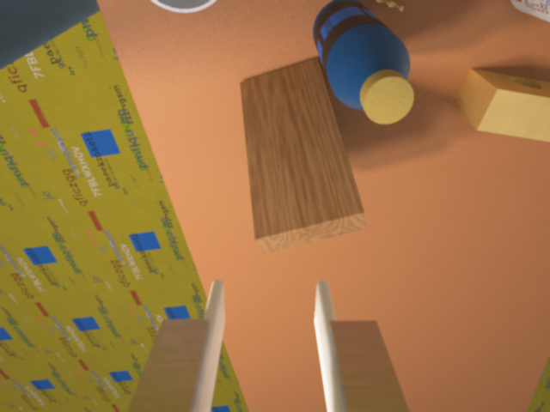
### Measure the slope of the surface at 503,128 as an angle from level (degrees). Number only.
0

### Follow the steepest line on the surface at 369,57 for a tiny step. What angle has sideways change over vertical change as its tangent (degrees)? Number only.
23

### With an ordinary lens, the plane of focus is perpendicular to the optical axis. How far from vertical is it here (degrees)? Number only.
54

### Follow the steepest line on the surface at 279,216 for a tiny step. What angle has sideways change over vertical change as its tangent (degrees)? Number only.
18

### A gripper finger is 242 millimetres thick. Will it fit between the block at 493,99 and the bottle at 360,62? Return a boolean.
False

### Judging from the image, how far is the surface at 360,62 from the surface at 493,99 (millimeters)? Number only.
183

